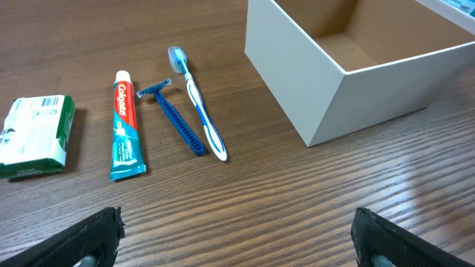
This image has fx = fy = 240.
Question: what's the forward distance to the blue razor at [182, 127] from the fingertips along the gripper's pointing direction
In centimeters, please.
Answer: Roughly 17.1 cm.

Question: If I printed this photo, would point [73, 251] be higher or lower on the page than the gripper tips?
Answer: Point [73, 251] is lower in the photo.

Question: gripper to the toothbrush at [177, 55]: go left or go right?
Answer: Left.

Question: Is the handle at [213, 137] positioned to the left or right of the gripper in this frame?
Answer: The handle at [213, 137]? left.

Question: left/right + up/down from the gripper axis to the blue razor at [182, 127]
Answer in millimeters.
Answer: In gripper coordinates, pointing the fingers straight at the blue razor at [182, 127] calls for a shift of 62 mm left and 38 mm down.

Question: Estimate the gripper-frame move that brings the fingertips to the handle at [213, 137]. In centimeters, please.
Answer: The TCP reaches the handle at [213, 137] after a tool-frame translation of 2.6 cm left, 4.3 cm down and 15.6 cm forward.

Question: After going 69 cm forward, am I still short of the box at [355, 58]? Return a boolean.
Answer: False

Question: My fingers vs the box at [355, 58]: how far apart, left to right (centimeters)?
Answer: 17.5 cm right, more or less.

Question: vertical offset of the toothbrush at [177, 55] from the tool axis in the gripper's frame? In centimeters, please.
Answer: The gripper's vertical error to the toothbrush at [177, 55], expressed in its own frame, is 2.5 cm up.

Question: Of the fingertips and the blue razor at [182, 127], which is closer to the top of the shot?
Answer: The blue razor at [182, 127] is closer to the top edge than the fingertips.

